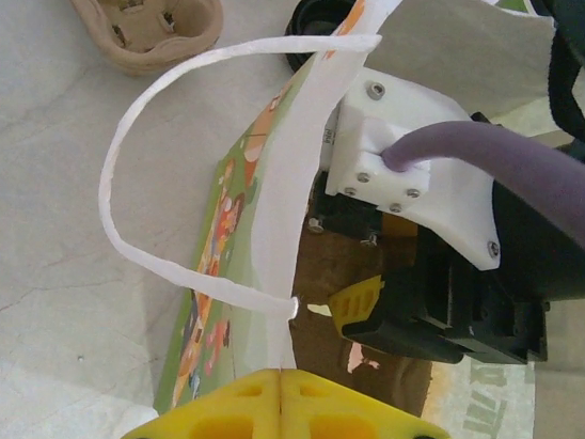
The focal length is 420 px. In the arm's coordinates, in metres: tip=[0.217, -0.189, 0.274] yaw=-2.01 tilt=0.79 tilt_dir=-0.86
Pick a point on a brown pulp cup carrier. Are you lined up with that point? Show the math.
Brown pulp cup carrier: pixel (148, 24)
Where the gripper would land, going straight down: (152, 357)
Offset right in the picture ≈ -0.022 m
Offset up in the picture ≈ 0.276 m
Picture right, in the arm's axes = (cos(yaw), sin(yaw)) = (cos(-2.01), sin(-2.01)) = (-0.425, -0.905)
Picture up, in the arm's axes = (-sin(yaw), cos(yaw)) = (0.905, -0.425)
Move = offset right · picture right + offset up · picture up = -0.022 · (-0.425, -0.905) + 0.276 · (0.905, -0.425) = (0.259, -0.097) m
Target = tip + move = (0.217, -0.189) + (0.259, -0.097) = (0.476, -0.286) m
Length of the move = √(0.259² + (-0.097)²) = 0.277 m
Lined up (within 0.02 m)? 0.277 ≥ 0.02, so no
